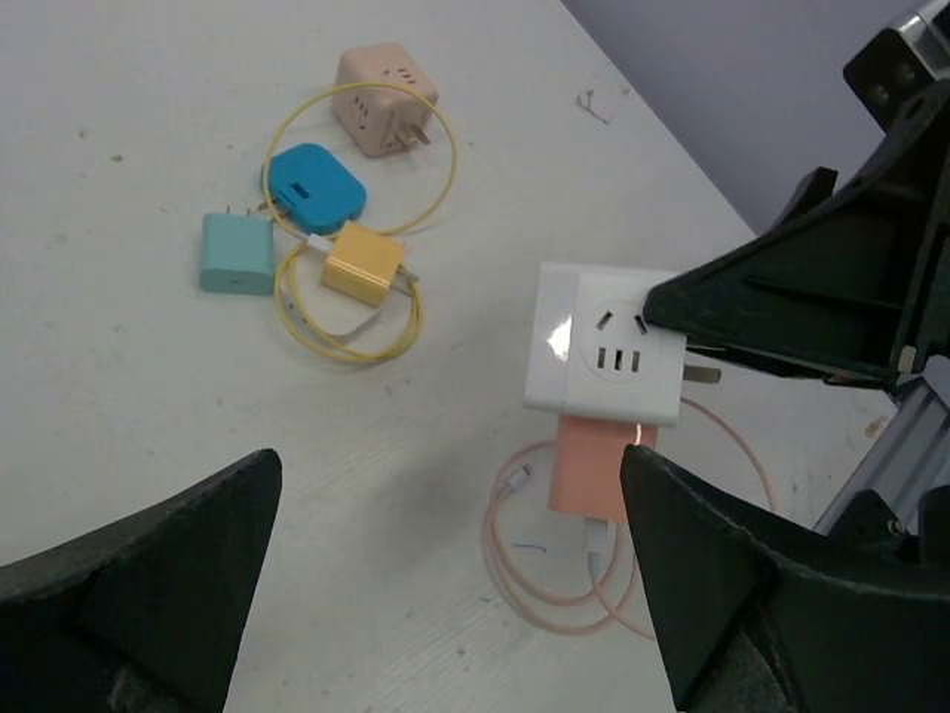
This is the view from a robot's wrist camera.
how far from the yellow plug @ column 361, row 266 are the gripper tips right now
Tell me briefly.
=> The yellow plug @ column 361, row 266 is located 23.6 cm from the end effector's fingertips.
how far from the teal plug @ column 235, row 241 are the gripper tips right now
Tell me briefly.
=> The teal plug @ column 235, row 241 is located 26.6 cm from the end effector's fingertips.
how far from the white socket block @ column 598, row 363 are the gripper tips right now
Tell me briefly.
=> The white socket block @ column 598, row 363 is located 8.9 cm from the end effector's fingertips.
